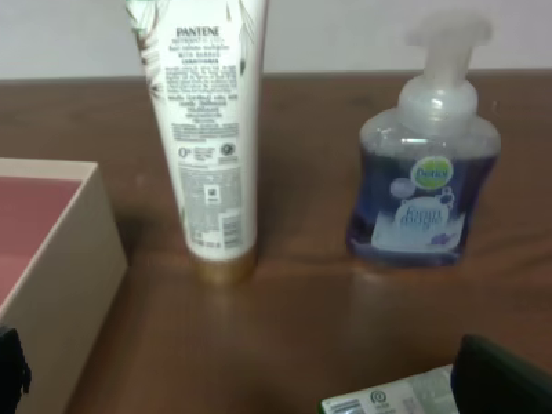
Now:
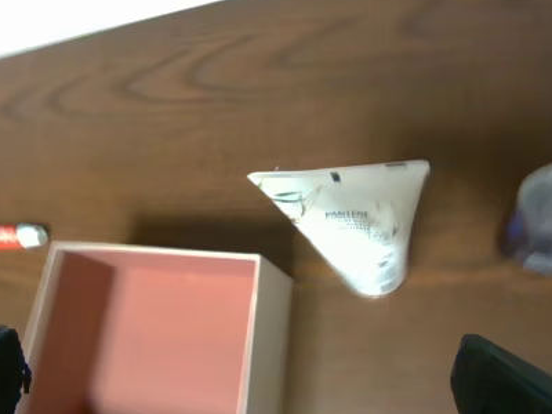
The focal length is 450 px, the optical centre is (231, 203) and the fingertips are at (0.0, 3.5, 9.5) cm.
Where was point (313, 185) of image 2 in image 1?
out of view
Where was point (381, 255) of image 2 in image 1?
[226, 126]
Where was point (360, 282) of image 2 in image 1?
[198, 208]
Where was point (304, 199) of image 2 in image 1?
out of view
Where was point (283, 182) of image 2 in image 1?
out of view
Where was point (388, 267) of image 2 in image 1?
[232, 165]
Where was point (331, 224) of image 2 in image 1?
[181, 53]
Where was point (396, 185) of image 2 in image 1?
out of view
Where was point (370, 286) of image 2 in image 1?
[209, 218]
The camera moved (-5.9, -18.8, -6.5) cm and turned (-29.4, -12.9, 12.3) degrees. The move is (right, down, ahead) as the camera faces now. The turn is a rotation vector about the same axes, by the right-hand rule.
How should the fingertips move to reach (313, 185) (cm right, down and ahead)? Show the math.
In image 1: out of view, so can't triangulate
Depth by eye ≈ 20.0 cm
Right of the camera = (x - centre x) · depth / focal length = (313 - 231) · 20.0 / 450 = 3.6 cm
Down from the camera = (y - centre y) · depth / focal length = (185 - 203) · 20.0 / 450 = -0.8 cm
Offset = (right, down, depth) - fingertips = (3.6, -0.8, 20.0) - (0.0, 3.5, 9.5) = (3.6, -4.3, 10.5) cm
Between the fingers? no
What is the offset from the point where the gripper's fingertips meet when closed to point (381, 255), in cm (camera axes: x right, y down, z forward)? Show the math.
In image 1: (226, 126)
Lens distortion: small
With the camera's turn undone = (226, 126) rotated by (29.4, 12.9, -12.3) degrees = (291, -176)
Disparity in y = -176 - 255 = -431 px
Pixels from centre = -176 - 203 = -379 px
Depth = (focal length · move down - pixels from centre · move ahead) / disparity = (450 · (-18.8) - (-379) · (-6.5)) / (-431) = (-8460 - 2463.5) / (-431) = -10923.5 / (-431) = 25.3 cm
Right of the camera = (x - centre x) · depth / focal length = (381 - 231) · 25.3 / 450 = 8.4 cm
Down from the camera = (y - centre y) · depth / focal length = (255 - 203) · 25.3 / 450 = 2.9 cm
Offset = (right, down, depth) - fingertips = (8.4, 2.9, 25.3) - (0.0, 3.5, 9.5) = (8.4, -0.6, 15.8) cm
Between the fingers? no
